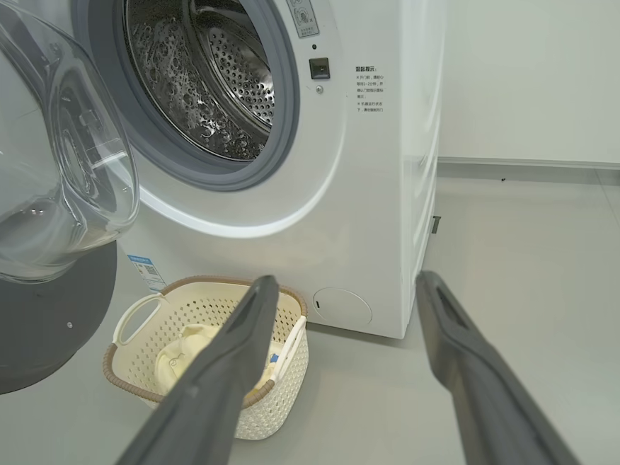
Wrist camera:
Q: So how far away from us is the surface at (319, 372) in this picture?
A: 0.616 metres
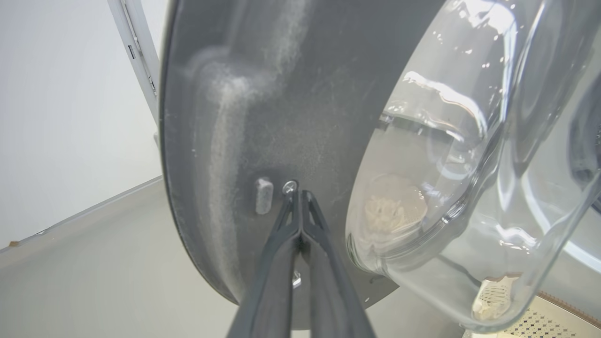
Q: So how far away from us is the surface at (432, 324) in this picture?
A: 0.490 metres
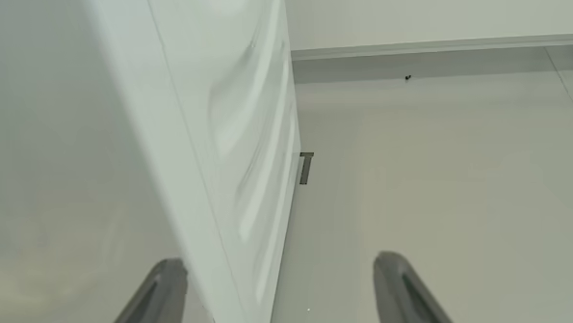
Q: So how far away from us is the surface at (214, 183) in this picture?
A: 0.334 metres
